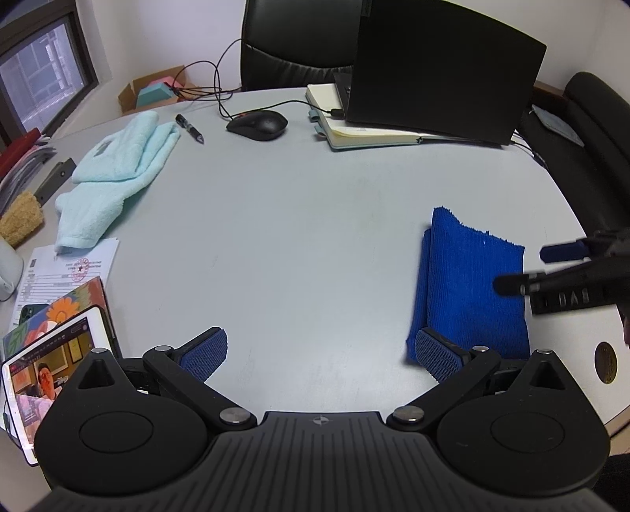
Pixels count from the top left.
Operator: What is the depth separation between pixel column 406, row 396 and pixel column 391, row 313, the farther of the two (centimetres)? Format: JSON
Robot: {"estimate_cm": 4.5}
Operator: Which has the larger distance to the camera, pixel column 395, row 97 or pixel column 327, row 308? Format: JSON
Robot: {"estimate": "pixel column 395, row 97"}
Operator: Need the closer of pixel column 207, row 243 and pixel column 475, row 309 to the camera. Format: JSON
Robot: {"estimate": "pixel column 475, row 309"}
